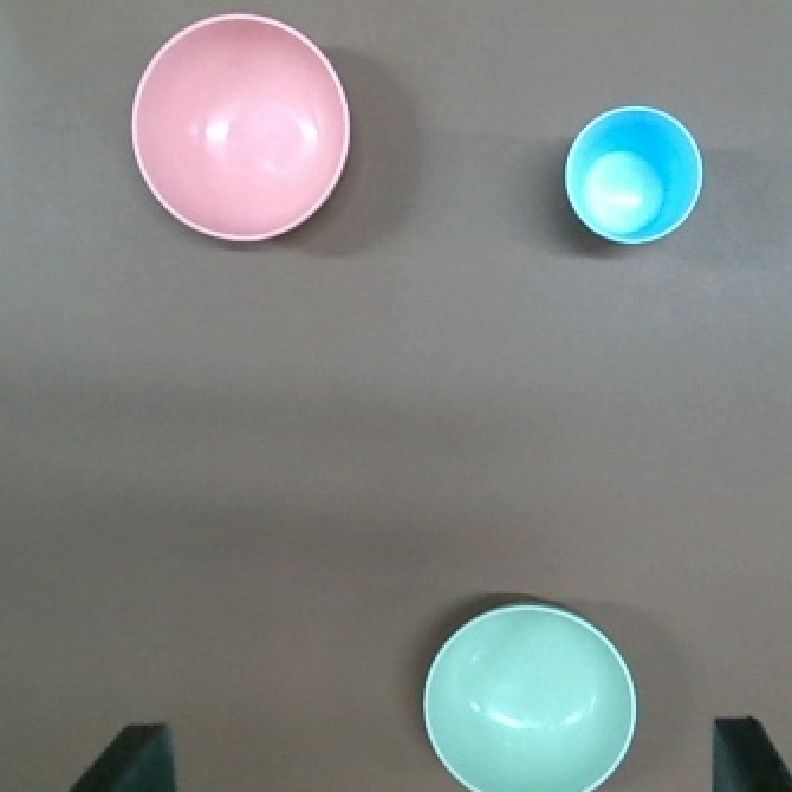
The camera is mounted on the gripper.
Is the breadth of the blue bowl seen at (634, 159) smaller than 200 millimeters?
yes
How far is the blue bowl seen at (634, 159) from me, looking through this camera (mm)? No need to be exact.
about 573 millimeters
